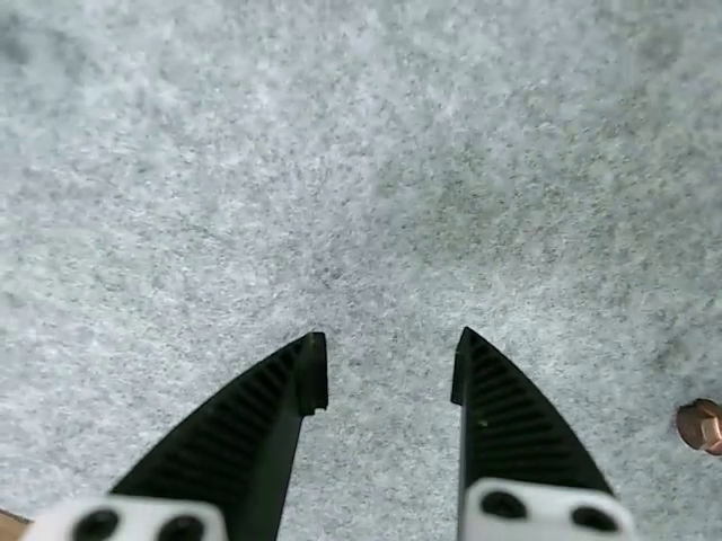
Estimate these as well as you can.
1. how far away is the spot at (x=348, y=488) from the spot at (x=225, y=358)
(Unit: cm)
9 centimetres.
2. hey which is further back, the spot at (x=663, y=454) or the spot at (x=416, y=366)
The spot at (x=663, y=454).
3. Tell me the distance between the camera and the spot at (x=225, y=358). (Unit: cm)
18 centimetres.
